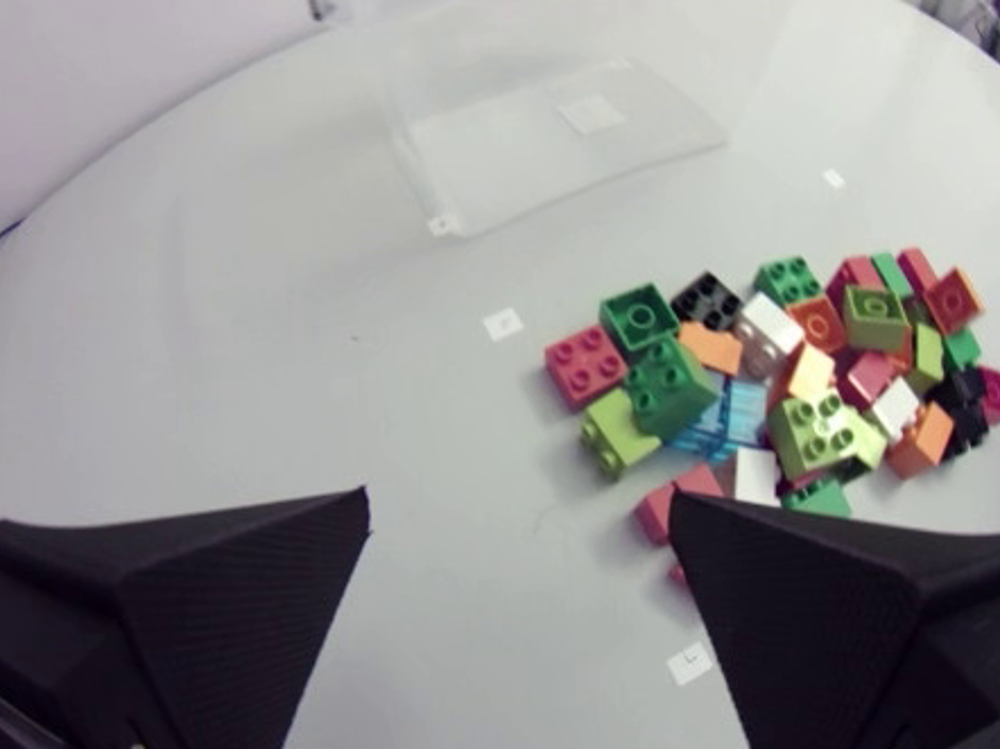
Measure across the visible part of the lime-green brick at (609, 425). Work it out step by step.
Actual size ~ 3.1 cm
Edges: (594, 404), (635, 461)
Size in the image = sqrt((635 - 594)**2 + (461 - 404)**2) = 70 px
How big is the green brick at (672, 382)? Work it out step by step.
Actual size ~ 3.4 cm
Edges: (636, 414), (698, 361)
Size in the image = sqrt((698 - 636)**2 + (414 - 361)**2) = 82 px
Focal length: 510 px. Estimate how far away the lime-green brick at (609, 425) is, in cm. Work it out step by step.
Depth = focal length * actual size / size in the image = 510 * 3.1 / 70 = 22.6 cm
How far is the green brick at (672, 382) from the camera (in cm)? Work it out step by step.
Depth = focal length * actual size / size in the image = 510 * 3.4 / 82 = 21.1 cm
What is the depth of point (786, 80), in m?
0.380
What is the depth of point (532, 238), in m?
0.306
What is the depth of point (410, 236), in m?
0.314
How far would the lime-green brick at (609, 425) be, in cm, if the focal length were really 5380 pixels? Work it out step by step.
Depth = focal length * actual size / size in the image = 5380 * 3.1 / 70 = 238.3 cm
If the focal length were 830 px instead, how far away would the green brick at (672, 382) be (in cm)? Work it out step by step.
Depth = focal length * actual size / size in the image = 830 * 3.4 / 82 = 34.4 cm
